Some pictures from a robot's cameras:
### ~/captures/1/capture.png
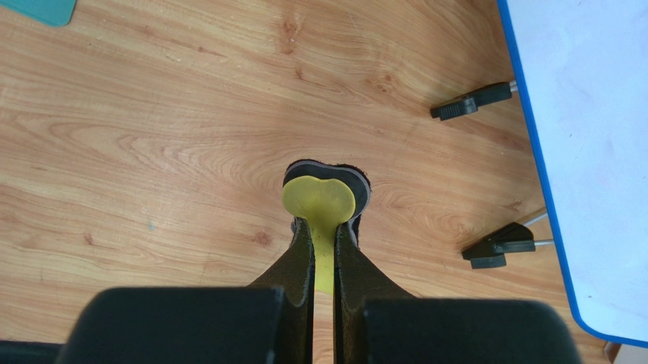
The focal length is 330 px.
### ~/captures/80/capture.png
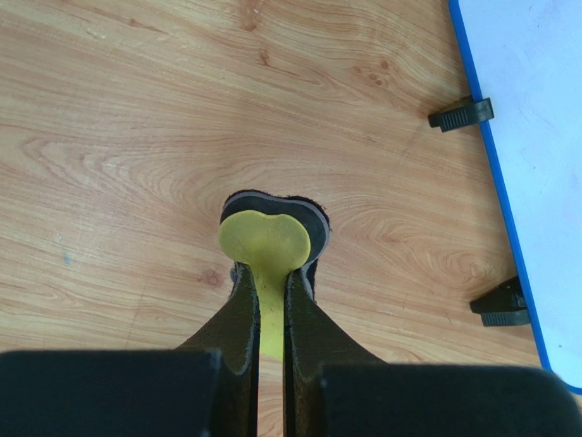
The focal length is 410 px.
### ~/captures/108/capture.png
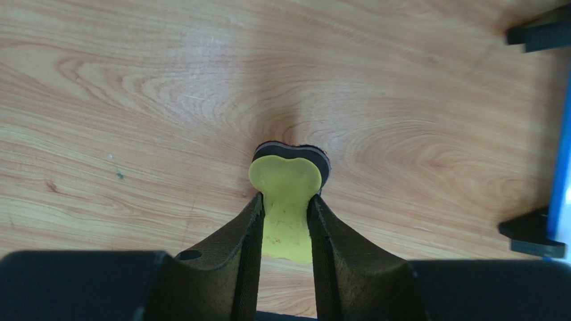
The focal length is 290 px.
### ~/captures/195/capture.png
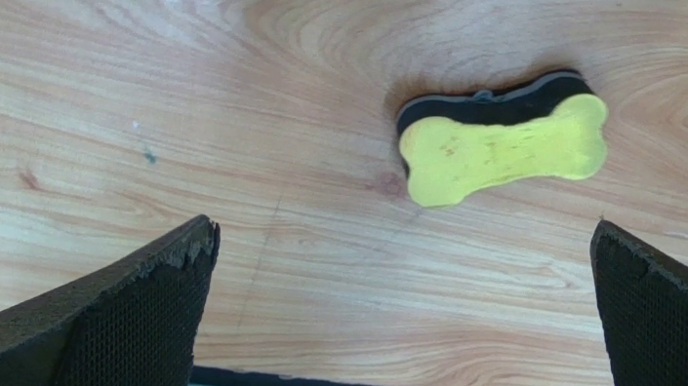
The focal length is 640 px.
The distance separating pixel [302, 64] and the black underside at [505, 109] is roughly 7.1 centimeters.
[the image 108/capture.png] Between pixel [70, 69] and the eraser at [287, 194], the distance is 13.7 centimeters.
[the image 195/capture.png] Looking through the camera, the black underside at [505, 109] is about 21.3 centimeters away.
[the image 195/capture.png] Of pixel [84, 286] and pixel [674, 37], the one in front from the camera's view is pixel [84, 286].
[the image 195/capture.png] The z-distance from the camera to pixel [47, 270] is 26.6 centimeters.
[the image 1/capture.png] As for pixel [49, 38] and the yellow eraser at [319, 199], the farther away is pixel [49, 38].
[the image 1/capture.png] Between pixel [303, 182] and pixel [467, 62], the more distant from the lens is pixel [467, 62].
